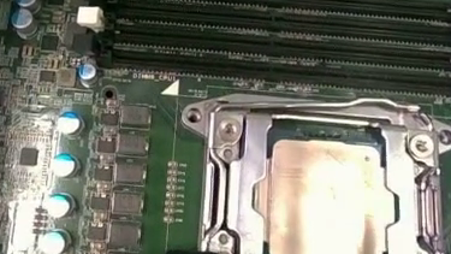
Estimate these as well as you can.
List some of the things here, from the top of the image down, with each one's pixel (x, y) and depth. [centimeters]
blue capacitor: [23, 22]; 17.7 cm
blue capacitor: [87, 74]; 17.2 cm
blue capacitor: [69, 123]; 16.8 cm
blue capacitor: [64, 165]; 16.4 cm
blue capacitor: [58, 205]; 16.1 cm

